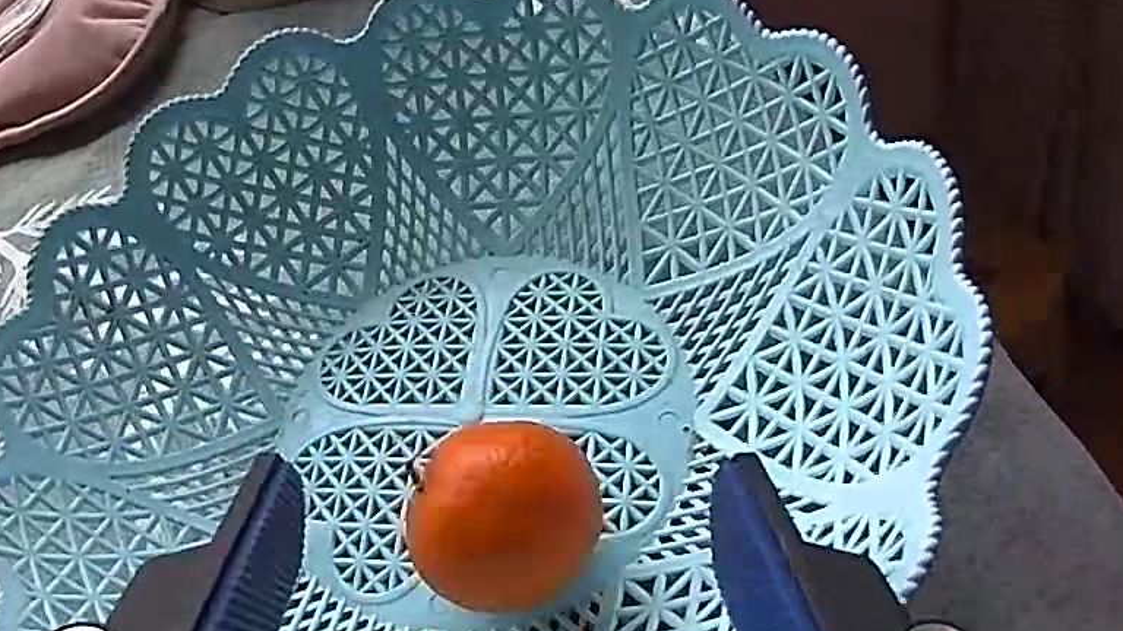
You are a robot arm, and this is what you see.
Question: What's the distance from my viewpoint to the big round orange at (505,514)?
[a] 6.1 inches
[b] 9.6 inches
Answer: a

Question: Any idea how wide the big round orange at (505,514) is?
[a] 1.4 inches
[b] 0.2 inches
[c] 0.4 inches
[d] 0.8 inches
Answer: a

